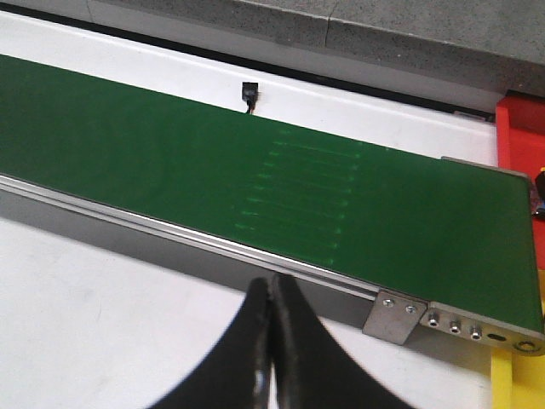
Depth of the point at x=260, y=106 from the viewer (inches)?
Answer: 21.0
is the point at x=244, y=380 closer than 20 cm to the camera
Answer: yes
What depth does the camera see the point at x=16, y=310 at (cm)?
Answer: 34.8
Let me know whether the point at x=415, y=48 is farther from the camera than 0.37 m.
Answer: yes
